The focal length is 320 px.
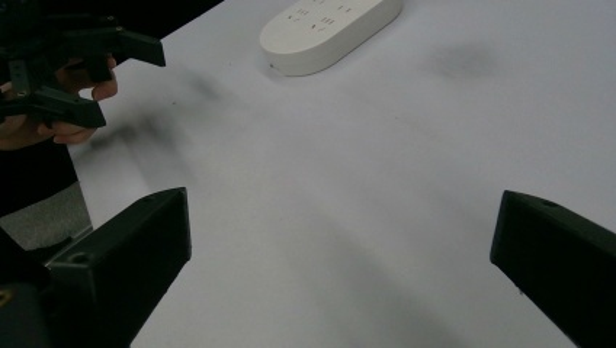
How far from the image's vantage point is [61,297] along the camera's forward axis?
5.6cm

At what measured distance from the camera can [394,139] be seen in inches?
9.89

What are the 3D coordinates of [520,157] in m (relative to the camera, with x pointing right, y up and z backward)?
(0.143, 0.011, -0.211)

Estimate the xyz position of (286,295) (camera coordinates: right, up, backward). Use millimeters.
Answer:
(-13, -78, -202)

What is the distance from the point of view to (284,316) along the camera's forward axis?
194 millimetres

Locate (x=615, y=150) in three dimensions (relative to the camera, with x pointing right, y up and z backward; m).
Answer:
(0.191, 0.015, -0.195)

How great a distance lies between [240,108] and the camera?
33.5 centimetres

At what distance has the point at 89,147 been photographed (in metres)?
0.373

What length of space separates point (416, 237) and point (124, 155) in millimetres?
311

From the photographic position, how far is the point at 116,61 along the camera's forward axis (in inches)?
20.20

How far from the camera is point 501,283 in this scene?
17.1 cm

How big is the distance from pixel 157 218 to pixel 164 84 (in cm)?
38.9

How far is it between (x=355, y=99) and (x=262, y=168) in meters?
0.107

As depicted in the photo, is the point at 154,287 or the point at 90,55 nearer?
the point at 154,287

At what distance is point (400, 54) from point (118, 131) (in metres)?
0.332

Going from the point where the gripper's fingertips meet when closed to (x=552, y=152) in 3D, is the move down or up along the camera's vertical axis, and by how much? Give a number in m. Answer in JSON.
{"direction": "up", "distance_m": 0.020}

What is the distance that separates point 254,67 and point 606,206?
0.337 metres

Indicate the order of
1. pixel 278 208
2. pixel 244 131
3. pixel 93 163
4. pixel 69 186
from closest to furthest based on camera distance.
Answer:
1. pixel 278 208
2. pixel 244 131
3. pixel 93 163
4. pixel 69 186

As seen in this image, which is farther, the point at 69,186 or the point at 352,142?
the point at 69,186

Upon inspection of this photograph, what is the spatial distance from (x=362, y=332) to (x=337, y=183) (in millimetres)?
105

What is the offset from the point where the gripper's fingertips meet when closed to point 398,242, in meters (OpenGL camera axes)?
(0.049, -0.038, -0.089)

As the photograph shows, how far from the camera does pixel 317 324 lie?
18.7 centimetres

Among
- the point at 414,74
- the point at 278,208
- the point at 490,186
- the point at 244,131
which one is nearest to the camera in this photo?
the point at 490,186

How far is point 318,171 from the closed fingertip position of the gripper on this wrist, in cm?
14.2

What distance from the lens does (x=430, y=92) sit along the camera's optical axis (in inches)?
10.66

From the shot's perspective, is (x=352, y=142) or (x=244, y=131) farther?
(x=244, y=131)

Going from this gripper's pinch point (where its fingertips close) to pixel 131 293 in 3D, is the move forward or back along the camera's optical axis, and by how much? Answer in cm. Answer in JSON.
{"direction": "back", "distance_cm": 4.6}
